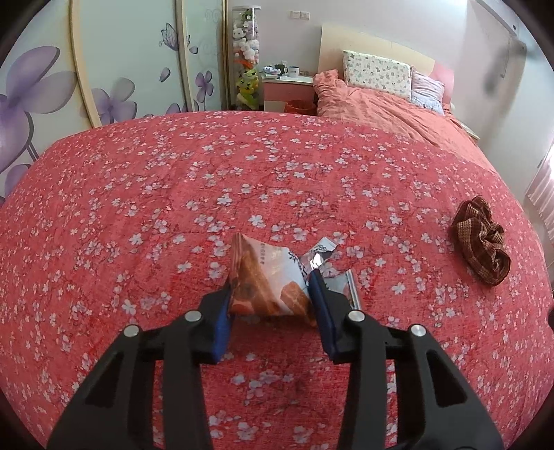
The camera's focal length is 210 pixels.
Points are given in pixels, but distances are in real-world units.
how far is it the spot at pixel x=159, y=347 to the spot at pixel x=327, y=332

6.5 cm

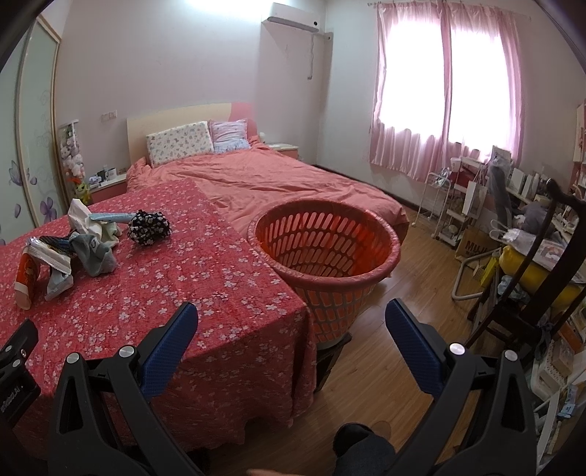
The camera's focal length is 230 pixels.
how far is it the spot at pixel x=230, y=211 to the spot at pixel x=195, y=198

50.8 cm

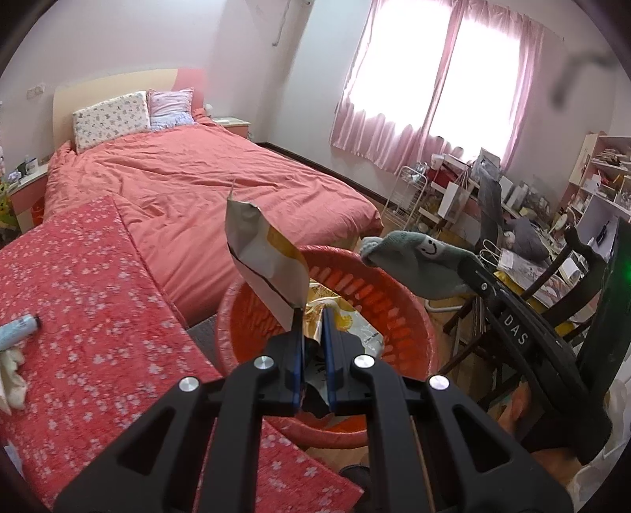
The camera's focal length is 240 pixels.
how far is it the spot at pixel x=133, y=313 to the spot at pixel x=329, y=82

281.3 cm

